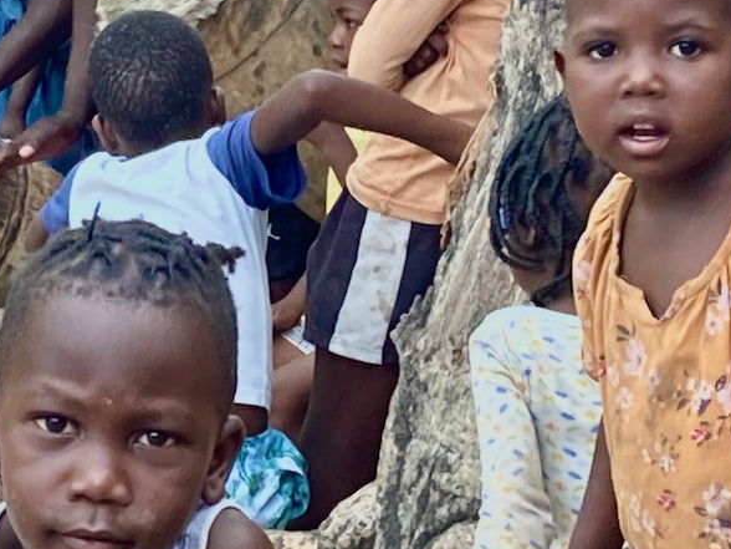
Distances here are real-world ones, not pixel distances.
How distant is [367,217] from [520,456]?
56.1 inches

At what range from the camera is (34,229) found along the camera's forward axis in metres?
4.07

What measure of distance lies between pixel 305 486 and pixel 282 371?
0.73 meters

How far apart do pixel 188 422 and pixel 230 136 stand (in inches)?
71.0

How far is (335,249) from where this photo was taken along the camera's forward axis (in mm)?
3692

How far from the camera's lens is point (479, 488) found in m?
2.91

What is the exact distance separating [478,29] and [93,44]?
965mm

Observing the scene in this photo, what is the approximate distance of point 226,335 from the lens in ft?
5.89

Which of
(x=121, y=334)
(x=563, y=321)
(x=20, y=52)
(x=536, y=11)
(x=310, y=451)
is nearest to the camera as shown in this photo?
(x=121, y=334)

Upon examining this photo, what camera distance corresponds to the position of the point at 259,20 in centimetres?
503

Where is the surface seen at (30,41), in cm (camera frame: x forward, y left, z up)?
(527, 112, 78)

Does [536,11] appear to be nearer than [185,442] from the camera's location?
No

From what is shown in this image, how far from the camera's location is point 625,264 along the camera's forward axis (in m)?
1.91

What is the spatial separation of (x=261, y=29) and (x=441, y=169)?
64.8 inches

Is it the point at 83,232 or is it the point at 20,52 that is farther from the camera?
the point at 20,52

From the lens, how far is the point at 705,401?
5.80ft

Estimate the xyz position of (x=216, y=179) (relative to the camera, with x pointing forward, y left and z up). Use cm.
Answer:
(348, 33, 21)

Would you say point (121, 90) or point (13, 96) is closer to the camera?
point (121, 90)

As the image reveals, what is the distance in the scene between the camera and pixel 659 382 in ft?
5.97

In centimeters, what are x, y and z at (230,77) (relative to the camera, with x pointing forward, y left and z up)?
(506, 43, 63)

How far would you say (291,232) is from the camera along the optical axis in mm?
5075

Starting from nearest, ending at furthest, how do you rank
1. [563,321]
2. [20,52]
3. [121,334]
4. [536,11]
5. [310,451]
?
[121,334], [563,321], [536,11], [310,451], [20,52]

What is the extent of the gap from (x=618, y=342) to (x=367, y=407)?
1.92 metres
